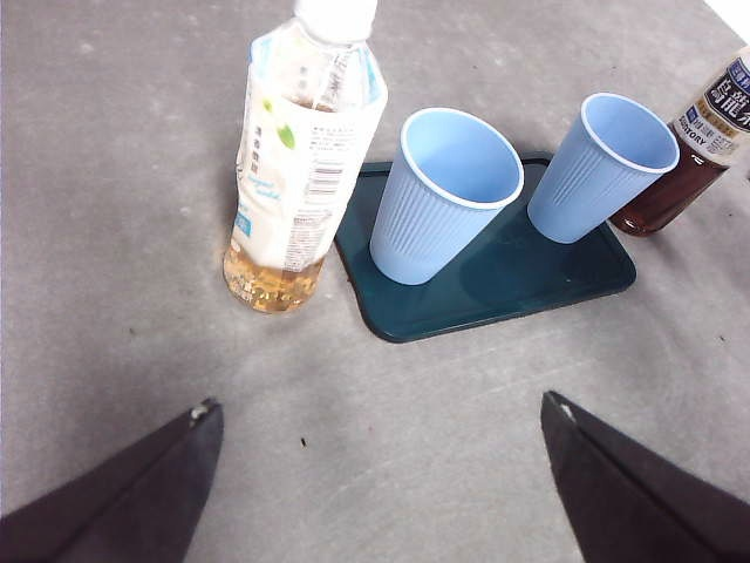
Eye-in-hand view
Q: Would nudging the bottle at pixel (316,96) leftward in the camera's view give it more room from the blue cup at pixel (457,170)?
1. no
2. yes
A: 2.
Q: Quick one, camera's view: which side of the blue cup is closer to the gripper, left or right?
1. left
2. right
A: 1.
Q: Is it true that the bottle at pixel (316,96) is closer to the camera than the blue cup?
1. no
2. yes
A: 2.
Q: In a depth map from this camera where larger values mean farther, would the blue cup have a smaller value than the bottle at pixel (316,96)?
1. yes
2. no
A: 2.
